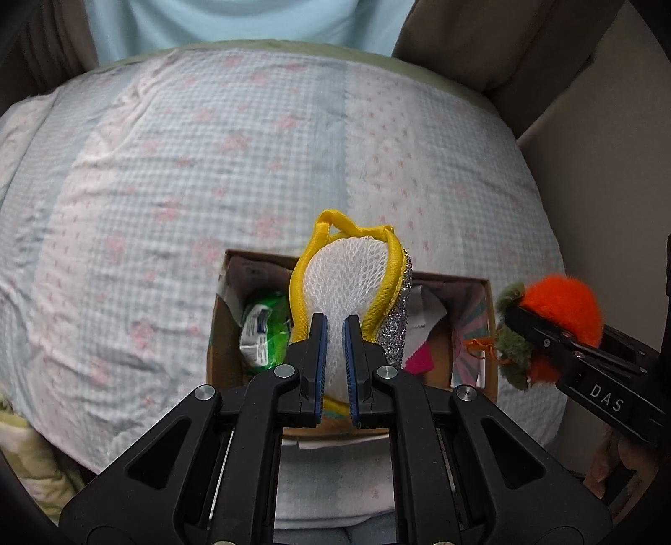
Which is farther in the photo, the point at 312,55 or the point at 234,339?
the point at 312,55

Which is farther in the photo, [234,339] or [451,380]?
[451,380]

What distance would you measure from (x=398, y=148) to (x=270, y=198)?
0.851 ft

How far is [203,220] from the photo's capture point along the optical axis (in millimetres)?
338

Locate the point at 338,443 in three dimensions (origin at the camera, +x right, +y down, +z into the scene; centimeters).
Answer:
(0.2, 17.3, 19.6)

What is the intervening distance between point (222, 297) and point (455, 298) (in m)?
0.303

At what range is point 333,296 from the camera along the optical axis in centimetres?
13.5

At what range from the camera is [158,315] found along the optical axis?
28.2 cm

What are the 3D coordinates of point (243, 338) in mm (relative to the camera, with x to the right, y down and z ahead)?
(-99, 87, 256)

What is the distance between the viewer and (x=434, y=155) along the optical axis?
471 mm

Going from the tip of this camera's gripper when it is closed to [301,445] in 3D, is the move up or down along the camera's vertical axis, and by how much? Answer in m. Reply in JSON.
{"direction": "down", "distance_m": 0.140}

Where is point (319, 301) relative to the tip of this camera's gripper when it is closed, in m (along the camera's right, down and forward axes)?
(-0.009, -0.012, 0.005)

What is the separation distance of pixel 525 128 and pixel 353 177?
813 millimetres

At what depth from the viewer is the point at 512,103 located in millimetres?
631

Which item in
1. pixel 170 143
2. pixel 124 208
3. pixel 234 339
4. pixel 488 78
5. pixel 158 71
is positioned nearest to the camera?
pixel 234 339

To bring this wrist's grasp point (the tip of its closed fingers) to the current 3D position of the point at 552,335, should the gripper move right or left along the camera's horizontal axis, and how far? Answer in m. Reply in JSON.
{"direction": "right", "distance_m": 0.110}

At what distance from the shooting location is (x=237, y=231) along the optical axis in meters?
0.344

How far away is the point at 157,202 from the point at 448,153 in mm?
556

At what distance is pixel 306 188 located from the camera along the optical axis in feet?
1.272

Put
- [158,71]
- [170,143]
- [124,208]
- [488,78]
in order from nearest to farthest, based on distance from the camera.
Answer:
[124,208], [170,143], [158,71], [488,78]

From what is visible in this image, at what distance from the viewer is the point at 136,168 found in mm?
334

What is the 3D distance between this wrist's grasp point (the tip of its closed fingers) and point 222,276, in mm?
146

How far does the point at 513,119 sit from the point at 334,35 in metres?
0.717

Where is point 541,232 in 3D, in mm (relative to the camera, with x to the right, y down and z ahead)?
(489, -58, 475)

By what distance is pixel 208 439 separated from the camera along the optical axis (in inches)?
1.84

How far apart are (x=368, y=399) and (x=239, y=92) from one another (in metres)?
0.565
